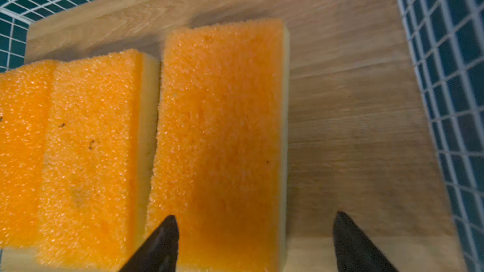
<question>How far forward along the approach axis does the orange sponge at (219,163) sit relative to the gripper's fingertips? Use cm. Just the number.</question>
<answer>2.5</answer>
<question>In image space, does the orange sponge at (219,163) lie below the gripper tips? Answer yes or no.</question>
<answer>No.</answer>
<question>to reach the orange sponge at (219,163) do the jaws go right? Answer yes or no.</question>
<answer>No.</answer>
